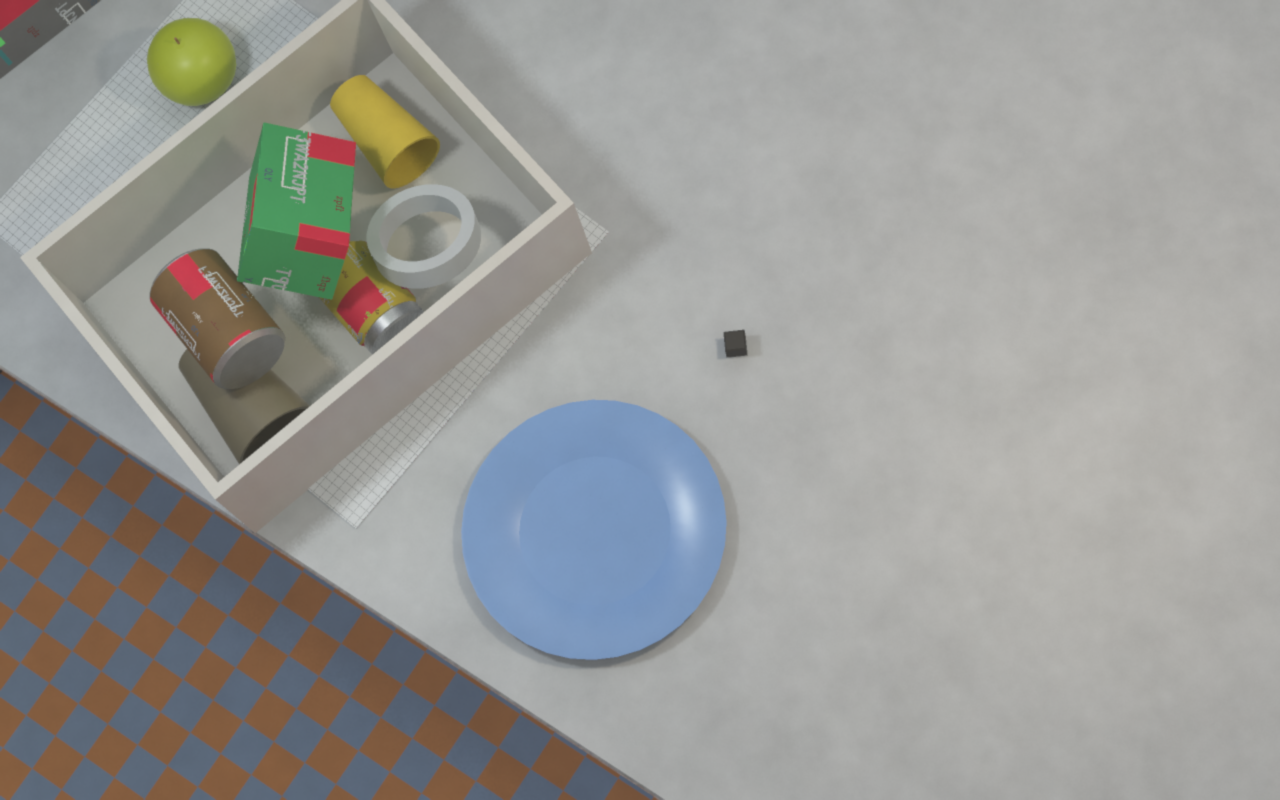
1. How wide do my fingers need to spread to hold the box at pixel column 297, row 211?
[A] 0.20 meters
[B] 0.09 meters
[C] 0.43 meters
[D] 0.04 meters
[B]
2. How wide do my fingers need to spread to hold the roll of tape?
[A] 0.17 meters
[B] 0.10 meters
[B]
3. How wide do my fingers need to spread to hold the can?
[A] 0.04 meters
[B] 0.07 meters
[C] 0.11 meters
[B]
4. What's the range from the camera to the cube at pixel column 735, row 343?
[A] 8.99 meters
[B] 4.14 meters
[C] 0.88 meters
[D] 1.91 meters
[D]
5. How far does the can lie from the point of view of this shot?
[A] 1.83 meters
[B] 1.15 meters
[A]
